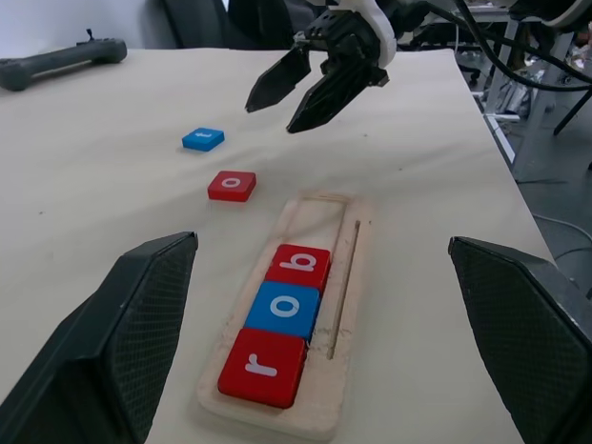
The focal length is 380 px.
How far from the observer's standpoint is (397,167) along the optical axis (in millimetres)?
285

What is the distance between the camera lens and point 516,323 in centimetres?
7.2

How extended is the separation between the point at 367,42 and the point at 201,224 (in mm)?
174

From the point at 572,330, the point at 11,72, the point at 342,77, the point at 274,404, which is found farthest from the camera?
the point at 11,72

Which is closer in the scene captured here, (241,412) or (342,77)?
(241,412)

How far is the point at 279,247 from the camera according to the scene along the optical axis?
0.668ft

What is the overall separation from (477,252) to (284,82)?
0.260 meters

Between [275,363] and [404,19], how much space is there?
0.858ft

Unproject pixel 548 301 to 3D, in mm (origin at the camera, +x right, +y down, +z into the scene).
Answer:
(44, 14, 64)

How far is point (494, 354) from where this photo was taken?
0.080m

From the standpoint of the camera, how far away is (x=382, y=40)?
26.9cm

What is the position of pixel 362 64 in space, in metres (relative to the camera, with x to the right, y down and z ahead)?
(0.049, -0.116, 0.275)

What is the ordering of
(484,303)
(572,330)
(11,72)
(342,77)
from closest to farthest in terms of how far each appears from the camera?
(572,330), (484,303), (342,77), (11,72)

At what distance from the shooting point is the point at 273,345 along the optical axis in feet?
0.489

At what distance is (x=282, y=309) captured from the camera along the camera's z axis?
0.543 ft

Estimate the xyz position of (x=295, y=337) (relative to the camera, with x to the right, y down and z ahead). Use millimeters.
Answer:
(0, 47, 152)

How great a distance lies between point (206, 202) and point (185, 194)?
0.87 inches

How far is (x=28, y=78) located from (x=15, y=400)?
2.138 feet

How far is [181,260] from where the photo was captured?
9.0cm

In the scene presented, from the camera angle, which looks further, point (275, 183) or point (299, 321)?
point (275, 183)

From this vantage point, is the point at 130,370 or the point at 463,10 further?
the point at 463,10

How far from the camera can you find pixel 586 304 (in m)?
0.062
